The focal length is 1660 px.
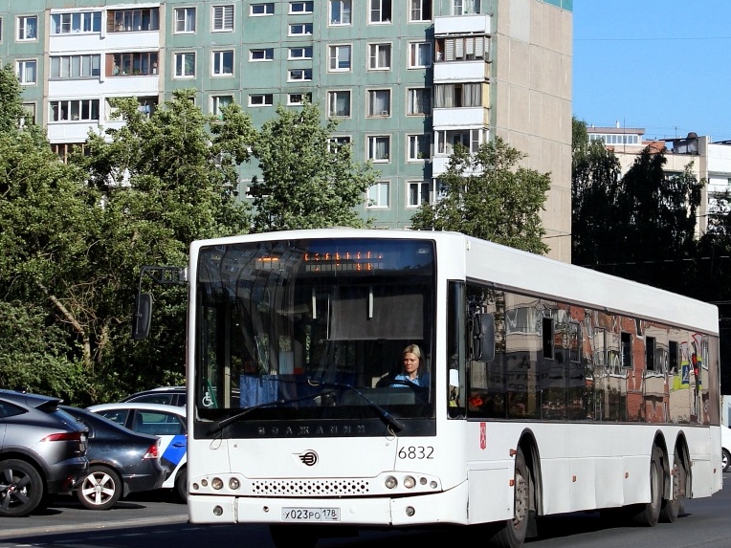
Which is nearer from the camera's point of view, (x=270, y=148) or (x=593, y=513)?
(x=593, y=513)

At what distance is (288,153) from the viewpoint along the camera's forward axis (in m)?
49.0

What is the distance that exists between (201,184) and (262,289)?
30.9 metres

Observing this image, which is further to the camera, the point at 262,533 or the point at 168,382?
the point at 168,382

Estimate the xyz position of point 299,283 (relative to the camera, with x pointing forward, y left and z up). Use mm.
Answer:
(14684, 588, -84)

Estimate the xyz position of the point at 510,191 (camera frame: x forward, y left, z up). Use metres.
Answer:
(62.41, -5.47, 3.10)

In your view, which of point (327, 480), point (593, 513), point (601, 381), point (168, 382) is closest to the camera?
point (327, 480)

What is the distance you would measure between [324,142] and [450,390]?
36.2m

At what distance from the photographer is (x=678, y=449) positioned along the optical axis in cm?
2177

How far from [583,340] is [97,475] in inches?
333

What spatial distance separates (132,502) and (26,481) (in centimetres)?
433

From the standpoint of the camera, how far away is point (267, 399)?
14.5 metres

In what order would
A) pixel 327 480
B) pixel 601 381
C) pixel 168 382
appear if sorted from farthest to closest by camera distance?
pixel 168 382 > pixel 601 381 > pixel 327 480

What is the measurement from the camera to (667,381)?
2123cm

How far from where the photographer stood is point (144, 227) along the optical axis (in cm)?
4234

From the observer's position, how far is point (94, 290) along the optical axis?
142ft

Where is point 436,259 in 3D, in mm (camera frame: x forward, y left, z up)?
(14435, -621, 125)

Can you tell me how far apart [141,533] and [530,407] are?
18.3ft

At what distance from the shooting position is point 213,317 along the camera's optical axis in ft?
48.9

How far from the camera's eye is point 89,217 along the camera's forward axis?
139 feet

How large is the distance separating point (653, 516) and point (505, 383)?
5.88 m

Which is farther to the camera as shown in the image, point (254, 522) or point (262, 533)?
point (262, 533)

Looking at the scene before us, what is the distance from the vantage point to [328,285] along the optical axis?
47.9ft
